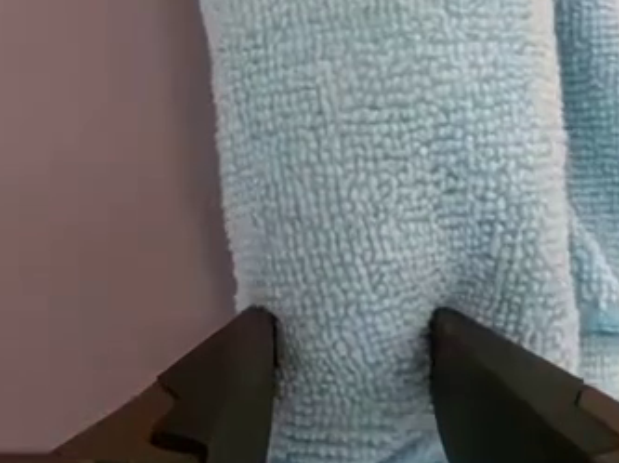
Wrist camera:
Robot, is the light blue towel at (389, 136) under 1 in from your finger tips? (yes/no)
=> no
